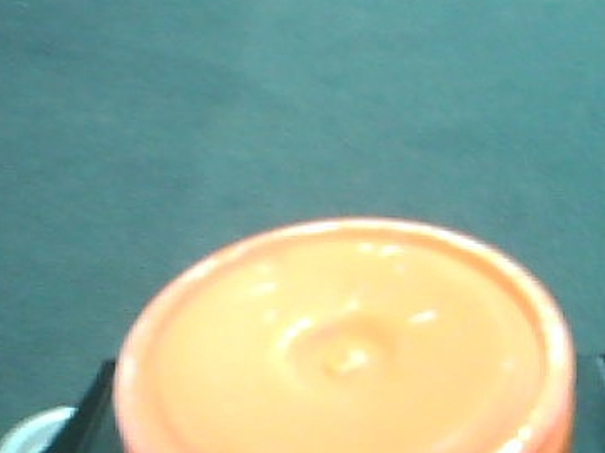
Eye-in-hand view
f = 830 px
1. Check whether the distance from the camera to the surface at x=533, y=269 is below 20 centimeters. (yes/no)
no
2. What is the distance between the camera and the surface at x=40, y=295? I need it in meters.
0.351 meters
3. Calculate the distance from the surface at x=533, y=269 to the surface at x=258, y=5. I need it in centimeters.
32.9 centimeters
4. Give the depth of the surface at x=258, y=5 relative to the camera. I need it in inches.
23.4 inches
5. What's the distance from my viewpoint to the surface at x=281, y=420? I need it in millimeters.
76 millimeters
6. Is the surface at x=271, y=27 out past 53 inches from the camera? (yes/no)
no
